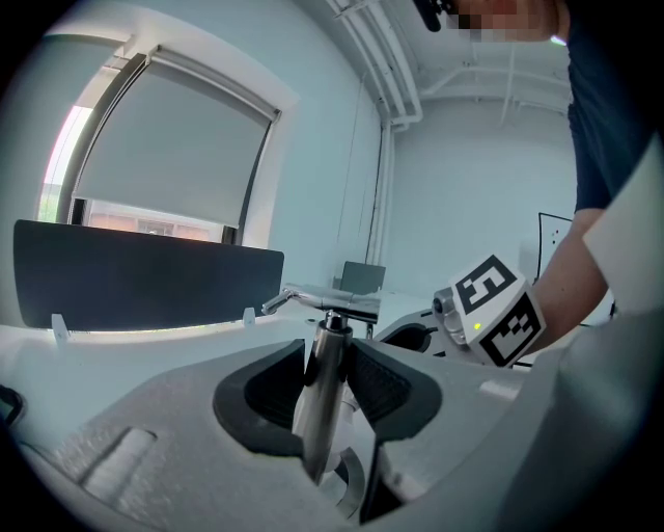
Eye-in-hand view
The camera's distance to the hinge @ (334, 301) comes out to 9 cm.
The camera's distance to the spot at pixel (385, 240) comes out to 155 cm.
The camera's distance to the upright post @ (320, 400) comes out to 9 cm.
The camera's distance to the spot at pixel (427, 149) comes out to 144 cm.
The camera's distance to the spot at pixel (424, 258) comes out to 146 cm.
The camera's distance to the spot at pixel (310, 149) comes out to 69 cm.
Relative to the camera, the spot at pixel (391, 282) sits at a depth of 162 cm.
